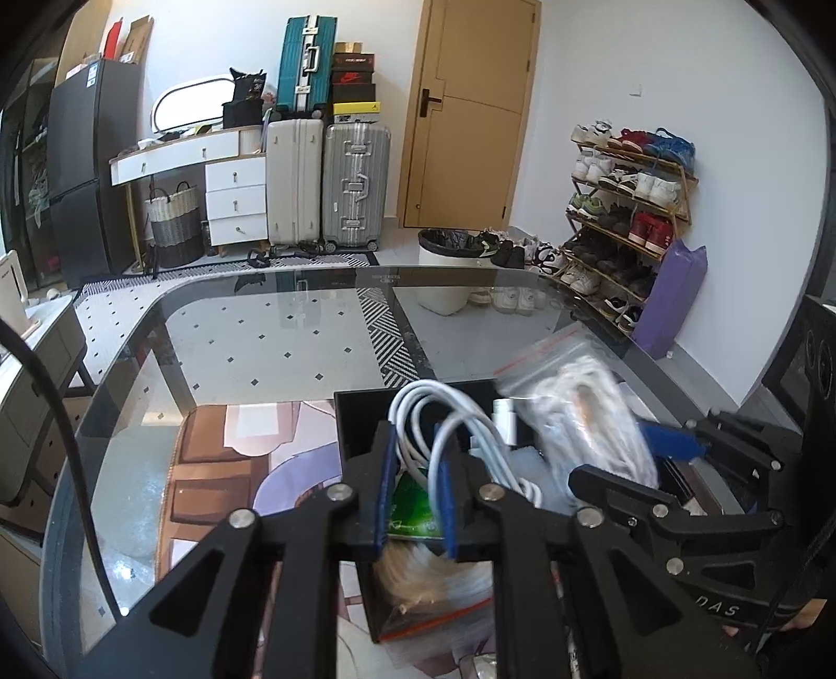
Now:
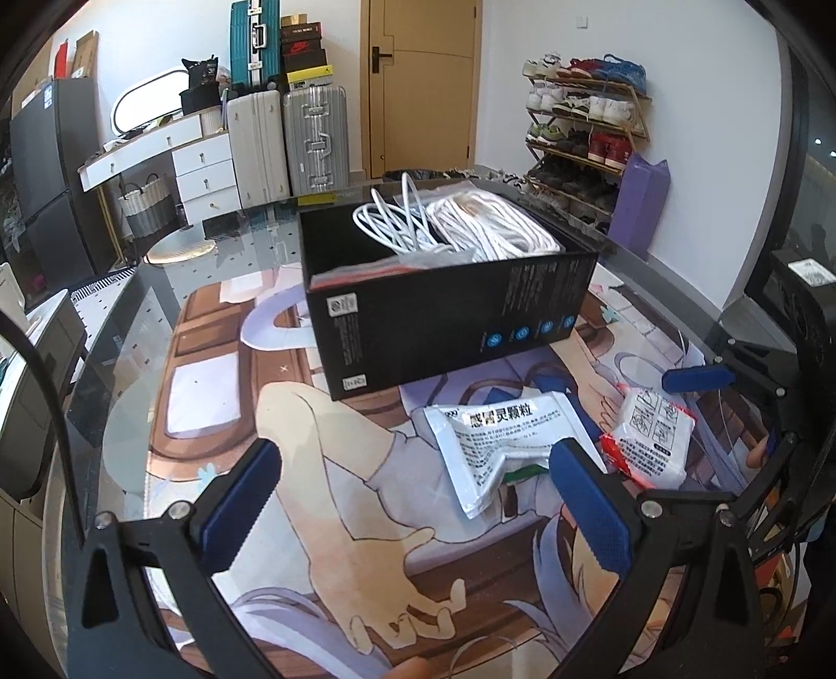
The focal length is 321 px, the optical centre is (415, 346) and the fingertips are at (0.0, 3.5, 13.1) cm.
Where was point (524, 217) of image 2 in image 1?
[634, 434]
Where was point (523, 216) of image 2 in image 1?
[633, 433]
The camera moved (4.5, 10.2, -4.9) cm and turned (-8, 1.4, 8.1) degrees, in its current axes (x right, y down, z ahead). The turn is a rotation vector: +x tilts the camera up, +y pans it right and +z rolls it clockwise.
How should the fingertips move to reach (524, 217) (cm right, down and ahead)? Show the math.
Same point in image 1: (634, 434)
Lens distortion: too large to triangulate
Estimated depth ≈ 20.6 cm
Right of the camera ≈ 7.7 cm
Down from the camera ≈ -9.2 cm
Offset = (right, down, depth) − fingertips = (7.7, -9.2, 20.6) − (0.0, 3.5, 13.1) = (7.7, -12.7, 7.5) cm
Between the fingers? no
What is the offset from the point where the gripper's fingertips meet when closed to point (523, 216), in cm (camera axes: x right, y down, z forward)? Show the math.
Same point in image 1: (633, 433)
Lens distortion: too large to triangulate
Estimated depth ≈ 20.6 cm
Right of the camera ≈ 7.6 cm
Down from the camera ≈ -9.3 cm
Offset = (right, down, depth) − fingertips = (7.6, -9.3, 20.6) − (0.0, 3.5, 13.1) = (7.6, -12.8, 7.5) cm
Between the fingers? no
